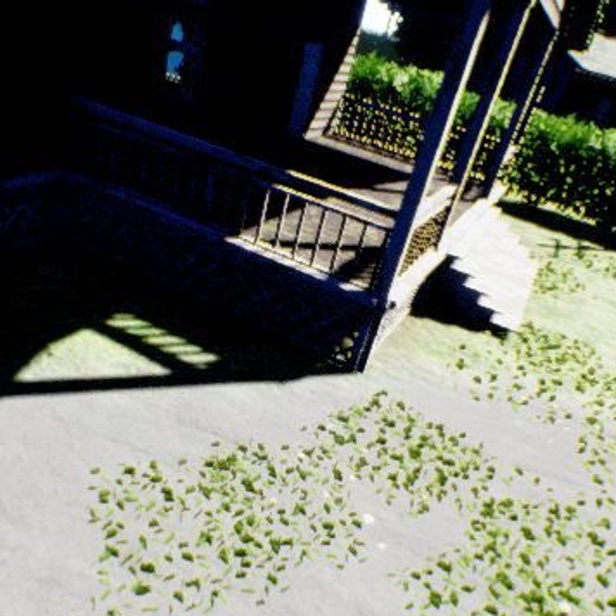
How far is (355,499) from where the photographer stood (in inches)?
196

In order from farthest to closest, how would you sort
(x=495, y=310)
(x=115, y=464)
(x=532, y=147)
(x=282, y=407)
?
(x=532, y=147)
(x=495, y=310)
(x=282, y=407)
(x=115, y=464)

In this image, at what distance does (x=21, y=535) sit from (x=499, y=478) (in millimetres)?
4514

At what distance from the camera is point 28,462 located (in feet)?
14.6

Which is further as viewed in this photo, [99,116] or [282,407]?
[99,116]

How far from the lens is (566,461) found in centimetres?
634

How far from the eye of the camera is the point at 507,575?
178 inches

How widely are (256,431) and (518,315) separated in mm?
5827

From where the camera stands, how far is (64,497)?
4233mm

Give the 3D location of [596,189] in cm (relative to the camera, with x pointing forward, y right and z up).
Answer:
(1754, 878, 351)

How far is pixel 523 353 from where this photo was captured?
8.64 metres

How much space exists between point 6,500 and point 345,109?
1839cm

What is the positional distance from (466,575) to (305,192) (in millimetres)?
7210

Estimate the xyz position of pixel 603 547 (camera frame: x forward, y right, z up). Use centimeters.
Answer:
(520, 280, -230)

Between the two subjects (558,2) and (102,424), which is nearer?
(102,424)

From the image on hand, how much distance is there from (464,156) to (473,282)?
7.12 feet

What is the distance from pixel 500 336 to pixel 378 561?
5.39m

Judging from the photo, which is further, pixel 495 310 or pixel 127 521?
pixel 495 310

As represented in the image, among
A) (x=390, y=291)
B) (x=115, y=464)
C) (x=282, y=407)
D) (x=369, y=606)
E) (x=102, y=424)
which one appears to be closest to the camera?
(x=369, y=606)

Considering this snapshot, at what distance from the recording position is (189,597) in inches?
147

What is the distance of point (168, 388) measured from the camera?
19.0 feet

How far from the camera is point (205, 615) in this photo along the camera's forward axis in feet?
12.0

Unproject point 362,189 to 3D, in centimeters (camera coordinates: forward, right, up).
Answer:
(1140, 108, 232)
